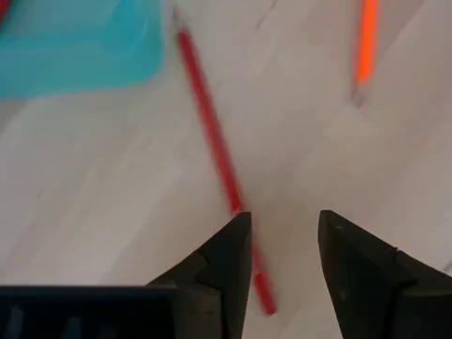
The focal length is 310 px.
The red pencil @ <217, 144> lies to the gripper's left.
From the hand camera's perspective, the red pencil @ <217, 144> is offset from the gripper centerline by 1.3 cm up.
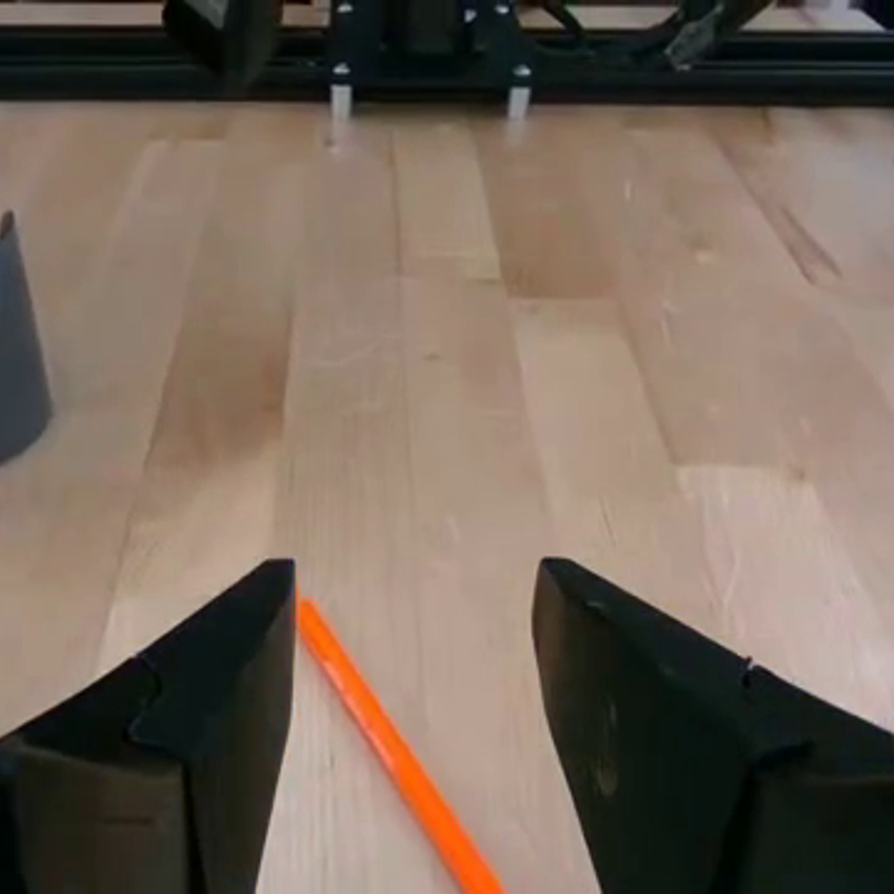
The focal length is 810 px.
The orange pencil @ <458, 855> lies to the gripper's right.
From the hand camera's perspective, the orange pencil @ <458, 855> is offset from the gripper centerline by 10.3 cm down.
